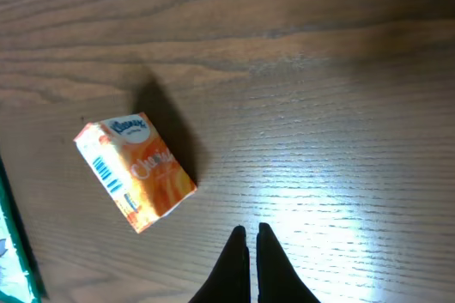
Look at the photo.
<question>Is the box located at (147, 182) leftward or rightward of the gripper? Reply in plain English.</question>
<answer>To grasp the box, the jaws have to slide left.</answer>
<question>The box is how far from the camera? Reply in plain English.</question>
<answer>Relative to the camera, the box sits at a depth of 6.9in.</answer>
